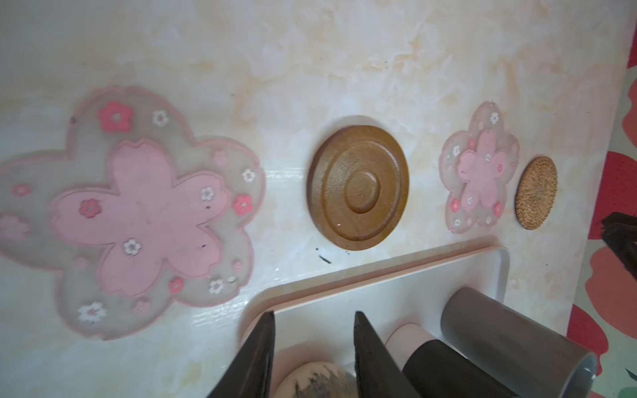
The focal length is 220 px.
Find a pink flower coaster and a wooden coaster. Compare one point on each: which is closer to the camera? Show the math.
Pink flower coaster: at (478, 158), depth ≈ 28.1 cm
Wooden coaster: at (359, 173), depth ≈ 20.3 cm
Compare the depths: 20.3 < 28.1
Closer: wooden coaster
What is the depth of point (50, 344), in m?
0.141
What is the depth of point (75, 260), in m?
0.139
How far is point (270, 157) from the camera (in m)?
0.178
